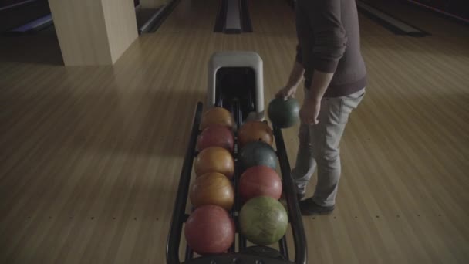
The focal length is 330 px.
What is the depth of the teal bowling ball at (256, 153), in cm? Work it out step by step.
Opposite edges: (239, 155), (276, 155)
True size ≈ 13.5 cm
Size in the image = 276 - 239 = 37 px
Distance from the camera = focal length × true size / size in the image = 330 × 13.5 / 37 = 120.4 cm
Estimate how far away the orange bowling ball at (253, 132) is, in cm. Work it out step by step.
Opposite edges: (238, 132), (272, 132)
True size ≈ 14.1 cm
Size in the image = 272 - 238 = 34 px
Distance from the camera = focal length × true size / size in the image = 330 × 14.1 / 34 = 136.9 cm
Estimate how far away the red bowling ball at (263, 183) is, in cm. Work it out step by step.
Opposite edges: (239, 184), (282, 184)
True size ≈ 13.9 cm
Size in the image = 282 - 239 = 43 px
Distance from the camera = focal length × true size / size in the image = 330 × 13.9 / 43 = 106.7 cm
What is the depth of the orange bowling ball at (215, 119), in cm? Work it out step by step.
Opposite edges: (200, 124), (233, 122)
True size ≈ 14.8 cm
Size in the image = √((233 - 200)² + (124 - 122)²) = 33 px
Distance from the camera = focal length × true size / size in the image = 330 × 14.8 / 33 = 148.0 cm
